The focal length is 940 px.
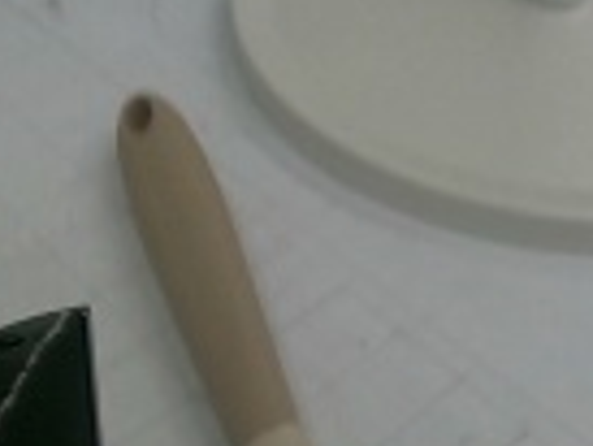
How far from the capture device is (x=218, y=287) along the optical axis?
0.738 feet

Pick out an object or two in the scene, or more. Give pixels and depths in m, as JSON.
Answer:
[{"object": "handle", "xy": [240, 352], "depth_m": 0.212}]

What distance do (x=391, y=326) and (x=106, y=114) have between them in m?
0.113

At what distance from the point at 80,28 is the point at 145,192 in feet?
0.307

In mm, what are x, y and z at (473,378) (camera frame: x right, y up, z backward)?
(42, -37, -218)

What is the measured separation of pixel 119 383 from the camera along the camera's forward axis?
216 mm

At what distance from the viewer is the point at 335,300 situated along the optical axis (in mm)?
235

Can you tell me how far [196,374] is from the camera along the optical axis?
8.55 inches

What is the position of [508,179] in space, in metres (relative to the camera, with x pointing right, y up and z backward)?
(0.056, 0.011, -0.251)

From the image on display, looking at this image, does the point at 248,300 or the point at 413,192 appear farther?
the point at 413,192

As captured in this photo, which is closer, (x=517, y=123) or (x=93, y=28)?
(x=517, y=123)

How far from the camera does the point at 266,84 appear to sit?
0.280 m

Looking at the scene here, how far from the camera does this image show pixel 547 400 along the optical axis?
214 millimetres

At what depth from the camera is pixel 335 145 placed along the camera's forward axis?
262mm

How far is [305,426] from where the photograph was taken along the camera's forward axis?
20.8cm

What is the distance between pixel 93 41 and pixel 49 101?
3.3 centimetres

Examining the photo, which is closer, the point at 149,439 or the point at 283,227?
the point at 149,439
